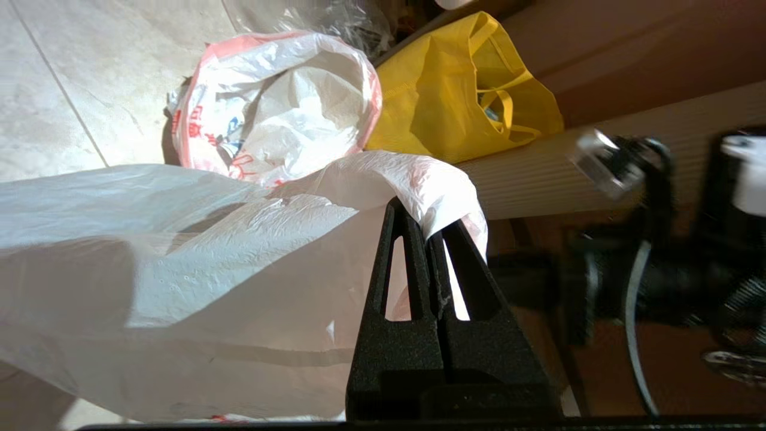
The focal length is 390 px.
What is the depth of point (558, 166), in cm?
62.7
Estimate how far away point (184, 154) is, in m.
0.59
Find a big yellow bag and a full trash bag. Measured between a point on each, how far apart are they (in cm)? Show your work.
Big yellow bag: pixel (467, 90), depth ≈ 60.5 cm
Full trash bag: pixel (275, 108), depth ≈ 59.3 cm
Difference in the image plane ≈ 29.6 cm
Depth difference = 60.5 − 59.3 = 1.2 cm
Total distance = √(difference in the image plane² + depth difference²) = √(29.6² + 1.2²) = 29.6 cm
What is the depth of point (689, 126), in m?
0.50
